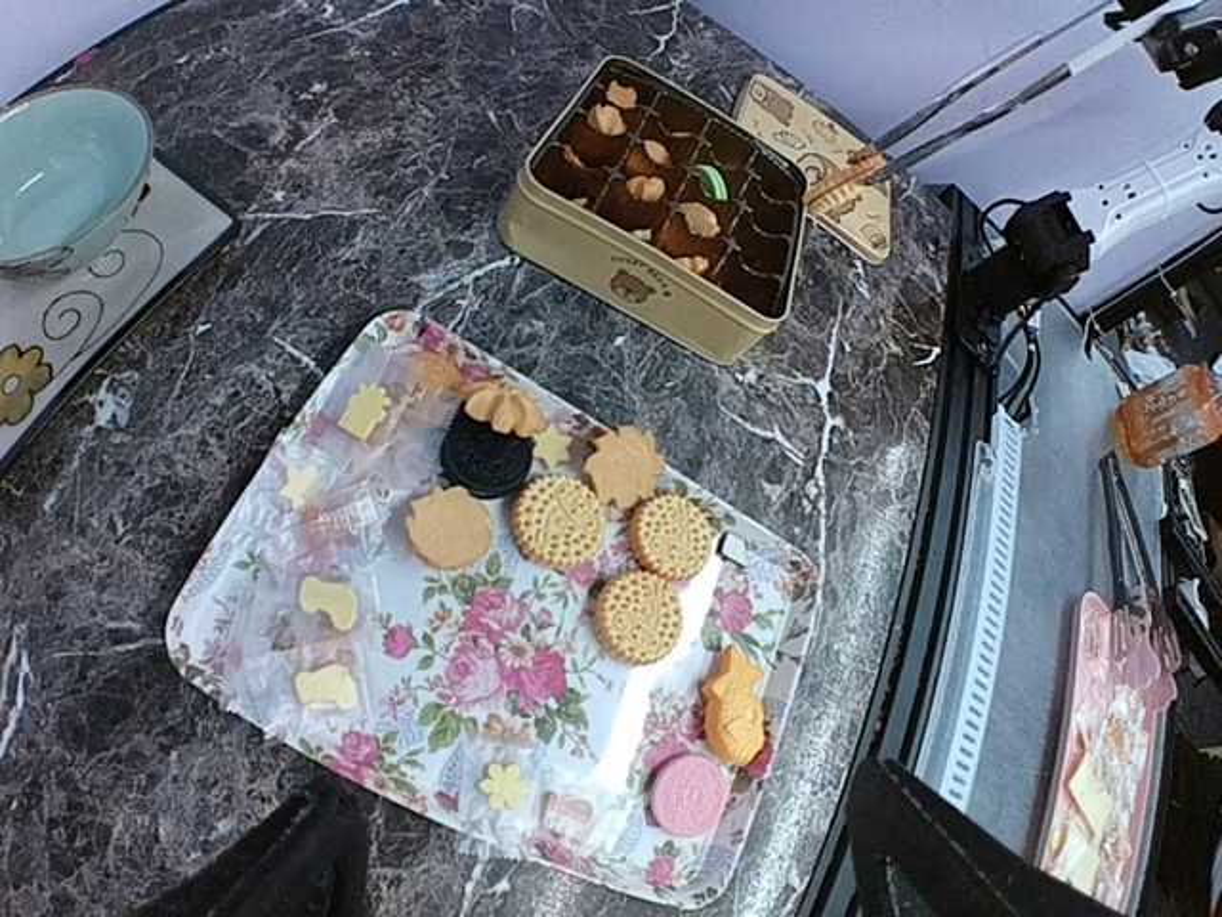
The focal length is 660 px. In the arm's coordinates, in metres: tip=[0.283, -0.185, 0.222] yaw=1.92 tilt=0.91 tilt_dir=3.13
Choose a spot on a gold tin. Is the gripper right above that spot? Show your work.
Gold tin: at (569, 218)
Where the gripper would land: (422, 756)
Error right in the picture: about 0.052 m
Error up in the picture: about 0.279 m
Picture right, in the arm's axes = (cos(yaw), sin(yaw)) = (cos(1.92), sin(1.92)) = (-0.342, 0.940)
Picture up, in the arm's axes = (-sin(yaw), cos(yaw)) = (-0.940, -0.342)
Move = error right * picture right + error up * picture up = 0.052 * (-0.342, 0.940) + 0.279 * (-0.940, -0.342) = (-0.280, -0.047) m
Target = tip + move = (0.283, -0.185) + (-0.280, -0.047) = (0.003, -0.232) m
Length of the move = sqrt((-0.280)^2 + (-0.047)^2) = 0.284 m
Lined up (within 0.02 m)? 0.284 >= 0.02, so no
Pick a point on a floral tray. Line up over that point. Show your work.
Floral tray: at (482, 667)
Where the gripper would land: (422, 756)
Error right in the picture: about 0.027 m
Error up in the picture: about 0.042 m
Picture right, in the arm's axes = (cos(yaw), sin(yaw)) = (cos(1.92), sin(1.92)) = (-0.342, 0.940)
Picture up, in the arm's axes = (-sin(yaw), cos(yaw)) = (-0.940, -0.342)
Move = error right * picture right + error up * picture up = 0.027 * (-0.342, 0.940) + 0.042 * (-0.940, -0.342) = (-0.049, 0.011) m
Target = tip + move = (0.283, -0.185) + (-0.049, 0.011) = (0.234, -0.174) m
Length of the move = sqrt((-0.049)^2 + 0.011^2) = 0.050 m
Lined up before the move (within 0.02 m)? 0.050 >= 0.02, so no
